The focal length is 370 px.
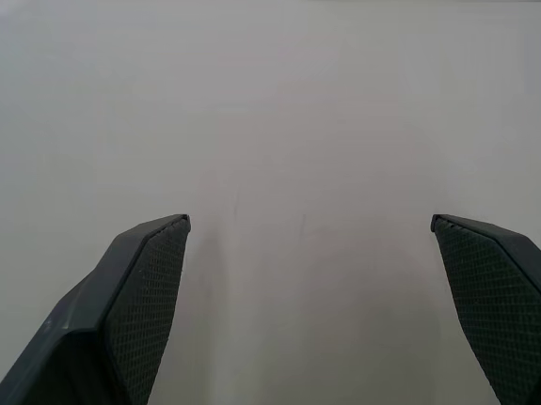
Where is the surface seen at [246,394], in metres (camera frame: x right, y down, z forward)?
(-0.006, 0.048, 0.093)

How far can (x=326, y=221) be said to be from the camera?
0.393 feet

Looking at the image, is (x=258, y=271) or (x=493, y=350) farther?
(x=258, y=271)

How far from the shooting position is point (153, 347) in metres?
0.073

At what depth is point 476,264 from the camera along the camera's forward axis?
7.8cm

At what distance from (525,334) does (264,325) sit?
62 mm

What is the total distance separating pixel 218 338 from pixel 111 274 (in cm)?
4.6

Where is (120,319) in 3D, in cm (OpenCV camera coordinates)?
(-2.5, 1.9, 6.2)

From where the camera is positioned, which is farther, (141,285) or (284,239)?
(284,239)

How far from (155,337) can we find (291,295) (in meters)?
0.044

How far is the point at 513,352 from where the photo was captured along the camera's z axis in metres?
0.066

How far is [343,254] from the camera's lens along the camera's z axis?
4.41 inches

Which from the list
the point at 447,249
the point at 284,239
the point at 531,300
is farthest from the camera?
the point at 284,239

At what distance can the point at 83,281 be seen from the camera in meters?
0.066

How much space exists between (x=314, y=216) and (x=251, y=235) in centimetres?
2.1

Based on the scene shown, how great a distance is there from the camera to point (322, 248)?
115 mm

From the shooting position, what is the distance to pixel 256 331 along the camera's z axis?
0.336 ft

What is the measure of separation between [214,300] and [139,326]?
0.135 ft

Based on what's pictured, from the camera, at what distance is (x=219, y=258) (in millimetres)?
116

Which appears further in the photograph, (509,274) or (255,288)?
(255,288)

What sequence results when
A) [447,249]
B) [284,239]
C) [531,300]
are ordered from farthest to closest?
1. [284,239]
2. [447,249]
3. [531,300]

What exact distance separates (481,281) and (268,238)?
62mm

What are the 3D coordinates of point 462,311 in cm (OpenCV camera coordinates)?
(4.4, 2.5, 8.4)
